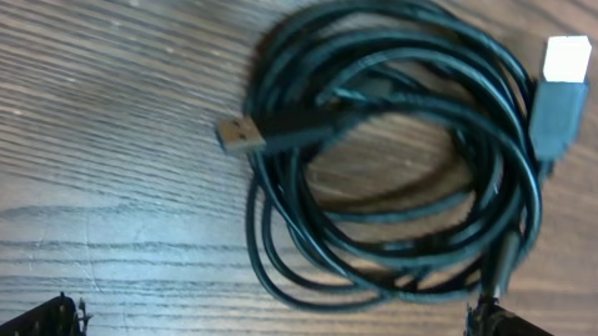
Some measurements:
Between pixel 171,115 and pixel 211,335, the one more in the foreground is pixel 171,115.
Between pixel 320,189 and pixel 312,71, the one more in the foreground is pixel 312,71.
Between pixel 50,315 and pixel 244,95, the one more in the foreground is pixel 50,315.
